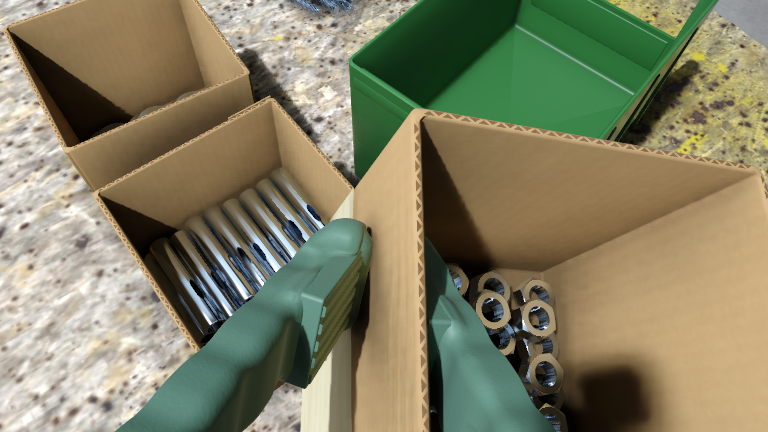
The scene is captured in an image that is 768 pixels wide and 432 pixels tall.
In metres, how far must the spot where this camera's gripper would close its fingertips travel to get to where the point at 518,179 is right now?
0.053

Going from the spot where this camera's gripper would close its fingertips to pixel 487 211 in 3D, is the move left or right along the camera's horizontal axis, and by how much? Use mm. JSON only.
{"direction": "right", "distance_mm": 40}

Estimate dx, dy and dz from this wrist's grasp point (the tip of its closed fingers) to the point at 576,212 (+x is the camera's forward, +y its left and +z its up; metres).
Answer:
(0.034, -0.071, 0.018)

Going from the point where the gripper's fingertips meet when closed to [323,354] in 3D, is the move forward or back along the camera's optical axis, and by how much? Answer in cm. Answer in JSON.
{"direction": "back", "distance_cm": 2.7}

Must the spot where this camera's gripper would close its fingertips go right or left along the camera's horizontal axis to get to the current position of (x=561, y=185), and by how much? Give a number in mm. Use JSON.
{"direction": "right", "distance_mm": 59}

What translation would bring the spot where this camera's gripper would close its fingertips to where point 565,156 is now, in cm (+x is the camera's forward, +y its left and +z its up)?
(-0.8, -5.5, 3.3)

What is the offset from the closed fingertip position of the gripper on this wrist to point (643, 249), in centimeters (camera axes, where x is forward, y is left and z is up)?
(4.6, -10.0, 0.4)

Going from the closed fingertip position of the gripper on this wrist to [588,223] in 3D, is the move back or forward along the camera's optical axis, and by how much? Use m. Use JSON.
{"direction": "forward", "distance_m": 0.044}

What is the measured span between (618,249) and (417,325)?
13.6 centimetres

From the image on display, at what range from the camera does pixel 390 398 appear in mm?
139

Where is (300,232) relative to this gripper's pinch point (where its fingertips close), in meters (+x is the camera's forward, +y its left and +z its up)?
(0.220, 0.051, 0.006)

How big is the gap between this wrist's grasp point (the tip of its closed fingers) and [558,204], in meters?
0.071

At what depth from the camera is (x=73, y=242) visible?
0.435m

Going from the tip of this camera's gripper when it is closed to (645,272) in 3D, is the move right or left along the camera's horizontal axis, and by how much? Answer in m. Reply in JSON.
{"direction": "right", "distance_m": 0.100}

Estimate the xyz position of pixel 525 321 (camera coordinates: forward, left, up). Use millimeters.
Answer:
(252, -59, -44)

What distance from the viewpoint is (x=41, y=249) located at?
1.415 ft

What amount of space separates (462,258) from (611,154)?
0.104 meters

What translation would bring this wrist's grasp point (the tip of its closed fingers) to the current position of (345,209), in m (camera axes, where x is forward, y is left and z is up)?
(0.022, 0.008, 0.019)

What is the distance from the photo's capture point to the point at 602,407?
0.234m

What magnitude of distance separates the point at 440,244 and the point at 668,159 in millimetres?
96
